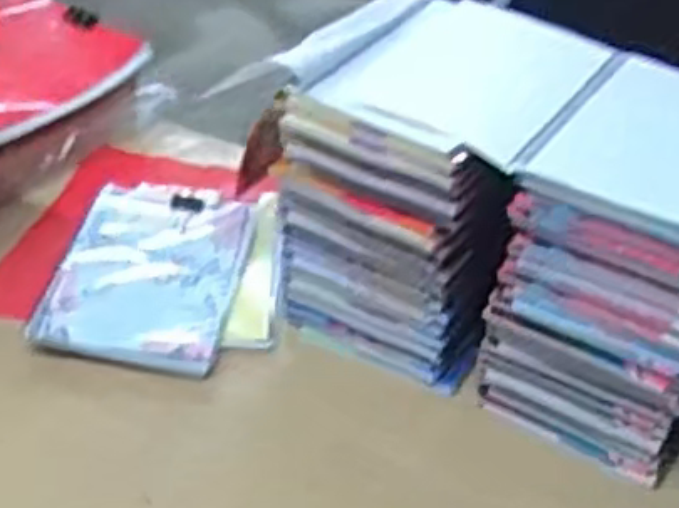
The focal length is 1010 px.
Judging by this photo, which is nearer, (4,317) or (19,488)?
(19,488)

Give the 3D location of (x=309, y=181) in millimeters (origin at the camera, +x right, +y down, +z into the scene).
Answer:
(-25, -58, 840)

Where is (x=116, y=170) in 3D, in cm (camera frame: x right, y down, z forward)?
(-24.0, -8.9, 110.4)

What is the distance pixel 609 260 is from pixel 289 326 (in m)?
0.324

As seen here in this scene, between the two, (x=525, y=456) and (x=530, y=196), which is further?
(x=525, y=456)

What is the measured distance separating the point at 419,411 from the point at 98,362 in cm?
28.3

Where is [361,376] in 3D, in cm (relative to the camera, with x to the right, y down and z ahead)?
(2.0, 11.0, 90.3)

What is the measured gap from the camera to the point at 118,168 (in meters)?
1.106

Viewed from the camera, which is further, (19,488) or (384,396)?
(384,396)

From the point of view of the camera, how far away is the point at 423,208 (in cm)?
76.0

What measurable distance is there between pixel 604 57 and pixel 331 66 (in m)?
0.241

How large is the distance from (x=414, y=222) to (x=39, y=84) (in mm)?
567

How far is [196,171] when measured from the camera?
43.67 inches

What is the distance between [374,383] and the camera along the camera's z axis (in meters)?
0.899

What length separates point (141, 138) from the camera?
1200mm

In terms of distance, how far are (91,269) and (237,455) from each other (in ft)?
0.806

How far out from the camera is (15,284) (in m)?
0.953

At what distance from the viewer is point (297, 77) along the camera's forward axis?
795 mm

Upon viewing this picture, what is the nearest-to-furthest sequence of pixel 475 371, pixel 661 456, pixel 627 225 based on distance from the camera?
pixel 627 225 < pixel 661 456 < pixel 475 371

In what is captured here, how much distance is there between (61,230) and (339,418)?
14.24 inches

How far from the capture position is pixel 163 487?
2.534ft

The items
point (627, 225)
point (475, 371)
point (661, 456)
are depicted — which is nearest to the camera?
point (627, 225)
